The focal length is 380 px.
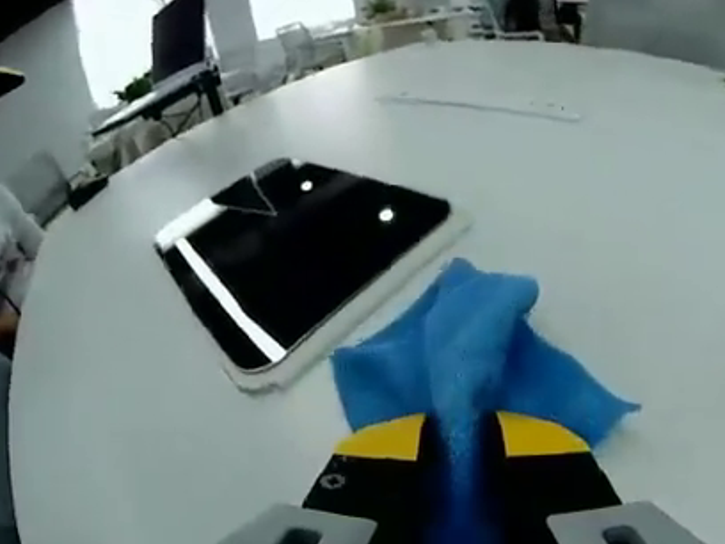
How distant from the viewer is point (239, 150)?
467 mm

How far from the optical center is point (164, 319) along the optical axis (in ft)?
0.73

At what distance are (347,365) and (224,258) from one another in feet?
0.47

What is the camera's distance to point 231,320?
0.20 m

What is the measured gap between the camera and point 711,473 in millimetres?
71

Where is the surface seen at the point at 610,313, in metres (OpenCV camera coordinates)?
(0.108, 0.020, 0.138)

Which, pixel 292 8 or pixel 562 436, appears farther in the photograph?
pixel 292 8

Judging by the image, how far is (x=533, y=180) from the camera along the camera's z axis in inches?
9.32

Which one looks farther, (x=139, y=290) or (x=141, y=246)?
(x=141, y=246)

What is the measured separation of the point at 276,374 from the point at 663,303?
180 millimetres

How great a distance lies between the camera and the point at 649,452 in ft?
0.29

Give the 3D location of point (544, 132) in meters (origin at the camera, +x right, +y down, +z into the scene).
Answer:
(0.163, -0.129, 0.297)

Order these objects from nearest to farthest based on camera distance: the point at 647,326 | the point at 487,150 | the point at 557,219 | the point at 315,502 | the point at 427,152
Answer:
1. the point at 315,502
2. the point at 647,326
3. the point at 557,219
4. the point at 487,150
5. the point at 427,152

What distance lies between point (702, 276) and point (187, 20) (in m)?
1.05

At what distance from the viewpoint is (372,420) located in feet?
0.43

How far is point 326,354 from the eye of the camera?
168mm

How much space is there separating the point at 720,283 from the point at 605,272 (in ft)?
0.22

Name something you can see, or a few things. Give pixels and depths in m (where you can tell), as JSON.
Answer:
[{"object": "mirror", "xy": [304, 251]}, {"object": "worktop", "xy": [704, 260], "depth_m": 0.138}, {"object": "cleaning cloth", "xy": [464, 345], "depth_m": 0.117}]
